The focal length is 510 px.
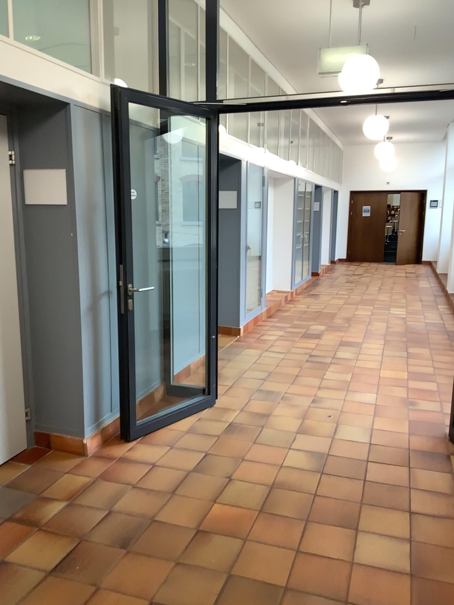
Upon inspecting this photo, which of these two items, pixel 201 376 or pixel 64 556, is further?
pixel 201 376

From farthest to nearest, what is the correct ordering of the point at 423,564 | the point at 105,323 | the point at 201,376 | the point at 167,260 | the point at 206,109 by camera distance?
the point at 201,376
the point at 167,260
the point at 206,109
the point at 105,323
the point at 423,564

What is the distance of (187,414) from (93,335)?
1.03 metres

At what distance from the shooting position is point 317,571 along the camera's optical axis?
2245 mm

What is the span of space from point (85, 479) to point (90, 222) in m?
1.54

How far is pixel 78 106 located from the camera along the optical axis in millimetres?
3038

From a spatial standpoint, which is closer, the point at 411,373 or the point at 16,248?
the point at 16,248

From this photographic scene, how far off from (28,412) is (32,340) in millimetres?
490

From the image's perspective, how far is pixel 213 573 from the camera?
7.28 ft

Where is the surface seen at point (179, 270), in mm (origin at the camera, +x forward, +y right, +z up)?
(4343, -401, 273)

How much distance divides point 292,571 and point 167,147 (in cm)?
311

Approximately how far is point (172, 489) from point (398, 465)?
139cm

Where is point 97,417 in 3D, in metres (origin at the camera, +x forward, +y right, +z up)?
(3.41, -0.86, -0.76)

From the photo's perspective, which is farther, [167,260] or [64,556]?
[167,260]

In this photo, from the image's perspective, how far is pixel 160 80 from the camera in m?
3.91

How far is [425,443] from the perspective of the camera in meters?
3.46

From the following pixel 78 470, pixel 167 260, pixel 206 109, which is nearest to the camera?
pixel 78 470

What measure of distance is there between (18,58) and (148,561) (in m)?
2.47

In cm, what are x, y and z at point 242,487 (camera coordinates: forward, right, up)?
(291, 9, -104)

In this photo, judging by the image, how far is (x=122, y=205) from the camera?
3217mm

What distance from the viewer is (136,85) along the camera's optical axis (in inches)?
159

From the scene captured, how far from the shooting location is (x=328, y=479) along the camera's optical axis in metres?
3.00

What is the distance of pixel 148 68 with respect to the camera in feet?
13.0
